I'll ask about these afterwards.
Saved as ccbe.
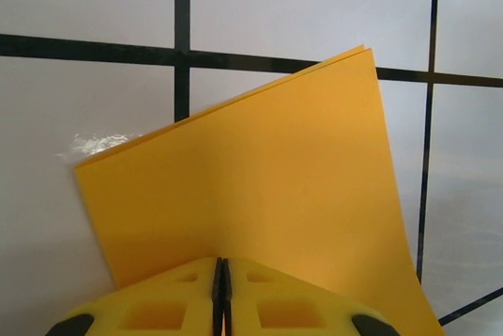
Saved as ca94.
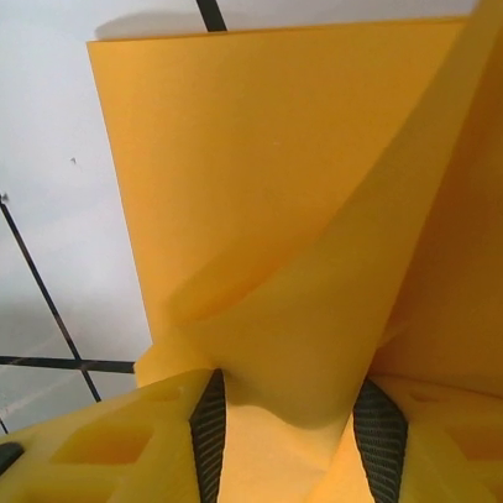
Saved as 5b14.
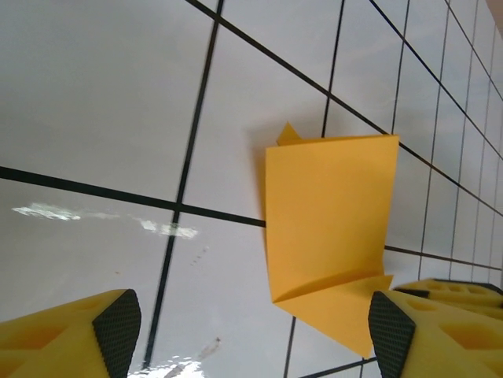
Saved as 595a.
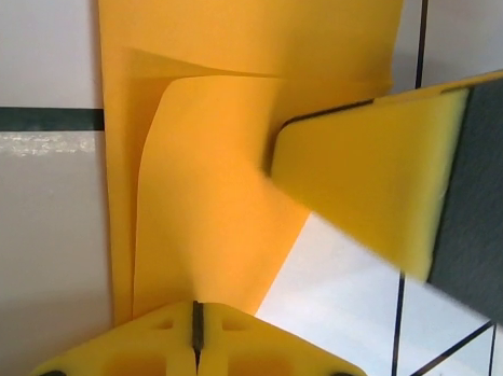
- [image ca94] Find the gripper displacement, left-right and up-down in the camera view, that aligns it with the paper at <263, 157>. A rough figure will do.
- 1 cm to the left, 4 cm up
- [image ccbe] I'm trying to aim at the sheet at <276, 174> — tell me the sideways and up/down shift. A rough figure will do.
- 1 cm to the right, 2 cm up
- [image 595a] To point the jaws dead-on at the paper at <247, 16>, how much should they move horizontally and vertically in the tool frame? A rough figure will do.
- 1 cm to the right, 6 cm up
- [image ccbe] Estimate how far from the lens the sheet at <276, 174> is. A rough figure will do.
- Approximately 10 cm
